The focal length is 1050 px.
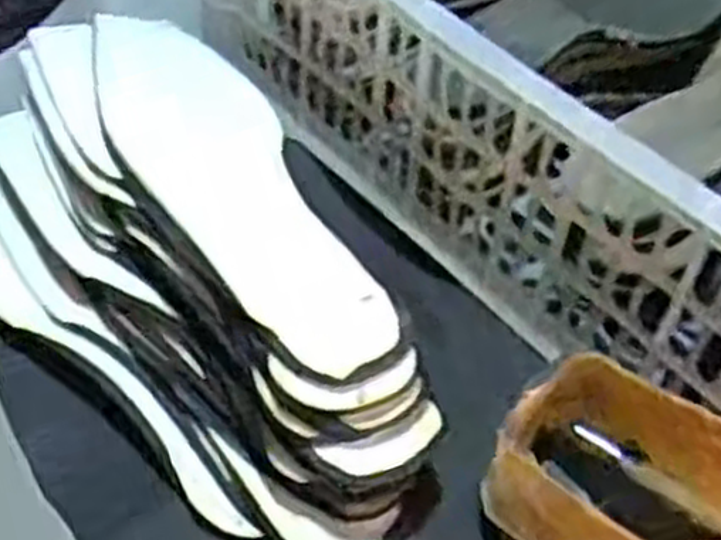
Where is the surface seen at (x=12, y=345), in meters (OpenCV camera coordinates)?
(-0.174, 0.038, 0.510)

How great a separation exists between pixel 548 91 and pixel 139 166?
184 millimetres

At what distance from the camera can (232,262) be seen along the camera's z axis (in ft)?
1.471

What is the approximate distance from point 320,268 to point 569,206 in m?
0.111

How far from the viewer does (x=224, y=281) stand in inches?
17.33

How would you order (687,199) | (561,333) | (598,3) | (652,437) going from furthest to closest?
(598,3) > (561,333) > (652,437) > (687,199)

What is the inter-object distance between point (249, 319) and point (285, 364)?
27mm

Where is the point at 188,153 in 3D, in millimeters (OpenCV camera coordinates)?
(-82, -56, 495)

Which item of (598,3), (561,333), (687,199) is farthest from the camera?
(598,3)

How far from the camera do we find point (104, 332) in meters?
0.491

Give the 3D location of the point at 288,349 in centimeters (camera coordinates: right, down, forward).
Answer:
(-2.9, 3.2, 41.7)

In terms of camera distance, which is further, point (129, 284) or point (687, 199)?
point (129, 284)

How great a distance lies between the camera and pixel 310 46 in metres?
0.566

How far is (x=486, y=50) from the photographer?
44.9 cm

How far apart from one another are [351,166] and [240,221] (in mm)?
140

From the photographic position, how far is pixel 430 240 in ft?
1.846

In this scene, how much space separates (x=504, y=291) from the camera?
0.534 meters

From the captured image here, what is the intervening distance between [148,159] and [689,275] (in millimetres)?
240

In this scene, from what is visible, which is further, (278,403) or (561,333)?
(561,333)

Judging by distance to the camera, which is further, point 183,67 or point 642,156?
point 183,67

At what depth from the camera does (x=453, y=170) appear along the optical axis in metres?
0.518

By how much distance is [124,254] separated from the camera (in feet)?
1.609

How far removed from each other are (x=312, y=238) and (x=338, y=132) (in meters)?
0.137
